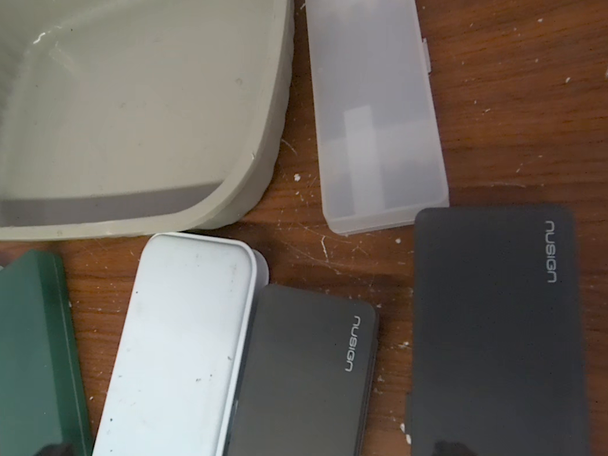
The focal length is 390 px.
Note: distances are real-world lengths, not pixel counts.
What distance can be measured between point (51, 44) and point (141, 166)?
213 mm

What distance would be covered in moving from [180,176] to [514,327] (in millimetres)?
233

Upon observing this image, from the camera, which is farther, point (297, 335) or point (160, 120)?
point (160, 120)

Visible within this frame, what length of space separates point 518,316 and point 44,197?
0.379 metres

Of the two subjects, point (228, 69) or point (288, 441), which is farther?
point (228, 69)

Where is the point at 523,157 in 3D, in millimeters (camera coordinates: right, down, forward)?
(118, -35, 245)

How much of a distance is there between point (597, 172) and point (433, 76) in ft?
0.332

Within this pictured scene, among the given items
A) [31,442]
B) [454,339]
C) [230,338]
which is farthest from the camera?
[31,442]

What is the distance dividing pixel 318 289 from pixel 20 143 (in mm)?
352

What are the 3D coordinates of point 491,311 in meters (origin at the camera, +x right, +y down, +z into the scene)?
(0.086, 0.038, 0.204)

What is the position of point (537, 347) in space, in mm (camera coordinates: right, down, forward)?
(102, 51, 196)

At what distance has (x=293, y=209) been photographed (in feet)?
0.891

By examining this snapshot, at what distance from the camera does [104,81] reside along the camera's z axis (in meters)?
0.358

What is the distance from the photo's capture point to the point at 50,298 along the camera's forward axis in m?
0.285

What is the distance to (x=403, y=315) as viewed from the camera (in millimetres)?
237

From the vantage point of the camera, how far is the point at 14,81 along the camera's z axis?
38.8cm

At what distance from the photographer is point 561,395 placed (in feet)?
0.616

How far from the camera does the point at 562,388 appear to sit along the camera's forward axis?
0.618ft

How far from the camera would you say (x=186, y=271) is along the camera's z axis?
0.799ft

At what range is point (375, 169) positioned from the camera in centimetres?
23.9

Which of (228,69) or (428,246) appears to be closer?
(428,246)

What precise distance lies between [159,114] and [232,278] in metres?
0.172

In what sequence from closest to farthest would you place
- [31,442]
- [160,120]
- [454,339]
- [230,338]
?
[454,339], [230,338], [31,442], [160,120]
